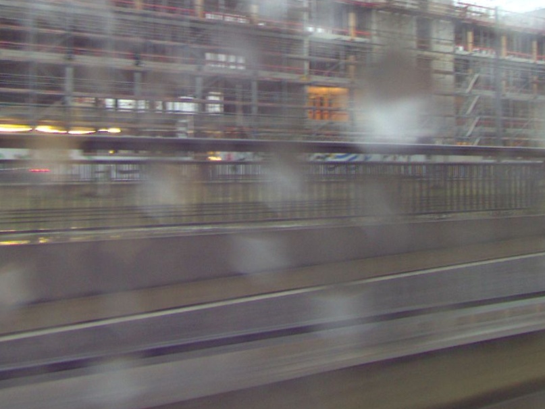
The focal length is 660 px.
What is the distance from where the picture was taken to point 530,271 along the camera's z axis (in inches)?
177

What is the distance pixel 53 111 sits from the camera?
4481 cm

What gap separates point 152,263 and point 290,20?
173 ft

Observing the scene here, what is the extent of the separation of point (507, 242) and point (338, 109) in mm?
62994

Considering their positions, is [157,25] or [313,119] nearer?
[157,25]

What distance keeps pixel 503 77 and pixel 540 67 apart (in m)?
4.13

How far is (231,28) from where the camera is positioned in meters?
54.2

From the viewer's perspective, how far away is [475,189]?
4117mm

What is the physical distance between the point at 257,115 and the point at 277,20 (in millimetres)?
10465

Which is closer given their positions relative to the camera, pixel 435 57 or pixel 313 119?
pixel 313 119

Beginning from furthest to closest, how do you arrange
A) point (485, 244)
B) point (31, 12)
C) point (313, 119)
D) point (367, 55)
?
point (367, 55) → point (313, 119) → point (31, 12) → point (485, 244)

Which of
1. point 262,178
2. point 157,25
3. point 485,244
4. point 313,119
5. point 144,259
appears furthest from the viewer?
point 313,119

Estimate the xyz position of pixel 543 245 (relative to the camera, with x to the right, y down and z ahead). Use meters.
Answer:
(1.72, 0.24, 4.62)

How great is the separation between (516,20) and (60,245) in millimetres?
75505

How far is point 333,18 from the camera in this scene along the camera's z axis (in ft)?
219

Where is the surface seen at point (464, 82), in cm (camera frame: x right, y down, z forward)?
(1942, -1219, 7112)

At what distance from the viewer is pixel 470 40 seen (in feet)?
234

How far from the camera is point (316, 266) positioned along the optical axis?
10826 millimetres

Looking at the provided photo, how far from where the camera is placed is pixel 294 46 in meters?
58.8

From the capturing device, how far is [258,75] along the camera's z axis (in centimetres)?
5458

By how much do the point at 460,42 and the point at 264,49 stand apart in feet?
86.4

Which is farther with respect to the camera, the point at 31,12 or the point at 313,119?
the point at 313,119

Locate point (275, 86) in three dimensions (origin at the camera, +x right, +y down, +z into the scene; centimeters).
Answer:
(21, -1040, 6107)
